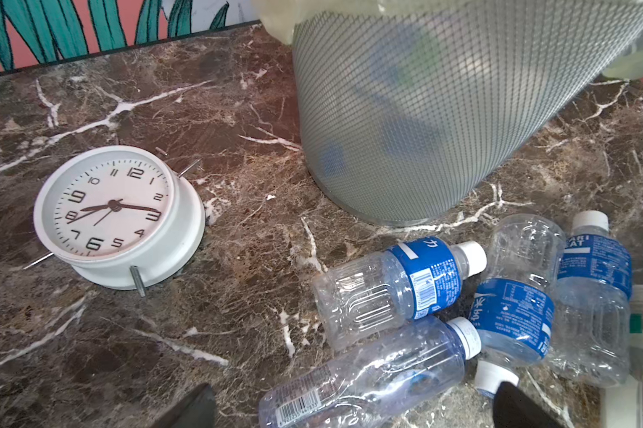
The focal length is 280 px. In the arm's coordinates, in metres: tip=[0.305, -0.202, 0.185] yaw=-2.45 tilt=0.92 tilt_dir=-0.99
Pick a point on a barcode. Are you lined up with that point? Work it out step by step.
Barcode: at (299, 407)
Where the gripper would land if it went straight down: (325, 388)
Gap right in the image ≈ -0.018 m
Gap up in the image ≈ -0.010 m
Image right, in the arm's axes = (cos(yaw), sin(yaw)) = (cos(-2.45), sin(-2.45)) = (-0.770, -0.638)
Image up, in the arm's axes = (-sin(yaw), cos(yaw)) = (0.638, -0.770)
Move = gap right * image right + gap up * image up = -0.018 * (-0.770, -0.638) + (-0.010) * (0.638, -0.770) = (0.007, 0.019) m
Goal = tip + move = (0.305, -0.202) + (0.007, 0.019) = (0.312, -0.183) m
Length of the move = sqrt(0.007^2 + 0.019^2) = 0.02025 m
Lined up (within 0.02 m)? 0.02025 >= 0.02, so no
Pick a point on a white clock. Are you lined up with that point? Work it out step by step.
White clock: at (117, 216)
Where the gripper would land if it went straight down: (325, 388)
Gap right in the image ≈ -0.175 m
Gap up in the image ≈ 0.121 m
Image right, in the arm's axes = (cos(yaw), sin(yaw)) = (cos(-2.45), sin(-2.45)) = (-0.770, -0.638)
Image up, in the arm's axes = (-sin(yaw), cos(yaw)) = (0.638, -0.770)
Move = gap right * image right + gap up * image up = -0.175 * (-0.770, -0.638) + 0.121 * (0.638, -0.770) = (0.212, 0.018) m
Goal = tip + move = (0.305, -0.202) + (0.212, 0.018) = (0.517, -0.184) m
Length of the move = sqrt(0.212^2 + 0.018^2) = 0.213 m
Lined up (within 0.02 m)? 0.213 >= 0.02, so no
